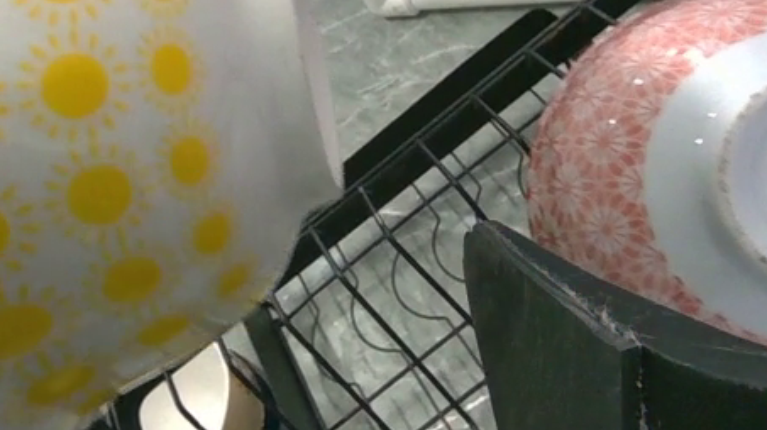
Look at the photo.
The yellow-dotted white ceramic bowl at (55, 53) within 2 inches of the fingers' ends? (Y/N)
N
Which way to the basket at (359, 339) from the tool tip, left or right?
Right
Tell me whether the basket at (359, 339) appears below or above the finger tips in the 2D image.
Below
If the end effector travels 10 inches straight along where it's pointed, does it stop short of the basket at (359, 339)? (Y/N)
N
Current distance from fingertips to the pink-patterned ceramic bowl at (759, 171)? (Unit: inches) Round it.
Approx. 4 inches
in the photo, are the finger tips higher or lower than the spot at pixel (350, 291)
Higher
